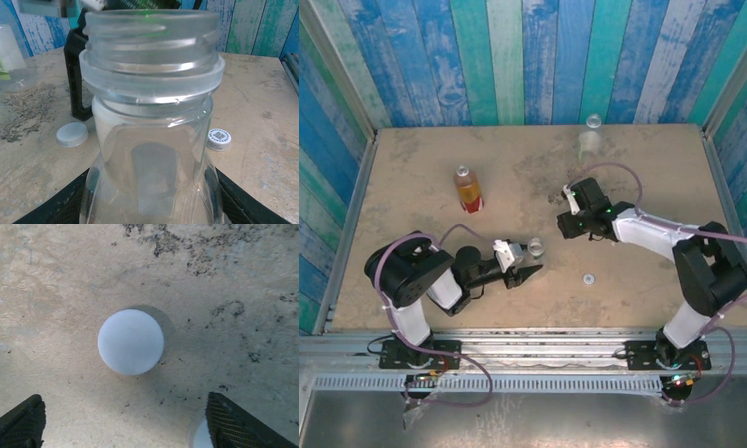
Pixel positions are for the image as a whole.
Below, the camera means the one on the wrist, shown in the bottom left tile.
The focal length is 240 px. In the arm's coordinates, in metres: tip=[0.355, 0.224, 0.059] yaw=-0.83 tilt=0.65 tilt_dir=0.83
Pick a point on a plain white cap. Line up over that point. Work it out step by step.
Plain white cap: pixel (129, 341)
Spot straight below the gripper: (132, 391)
Gap right in the picture ≈ -0.001 m
Gap up in the picture ≈ 0.030 m
Picture right, in the arm's axes = (cos(yaw), sin(yaw)) = (cos(-0.83), sin(-0.83)) = (0.675, -0.738)
Picture up, in the arm's axes = (-sin(yaw), cos(yaw)) = (0.738, 0.675)
Move = gap right × picture right + gap up × picture up = -0.001 × (0.675, -0.738) + 0.030 × (0.738, 0.675) = (0.021, 0.021) m
Goal = tip + move = (0.355, 0.224) + (0.021, 0.021) = (0.376, 0.245) m
Distance to move = √(0.021² + 0.021²) = 0.030 m
Already lined up (within 0.02 m)? 0.030 ≥ 0.02, so no
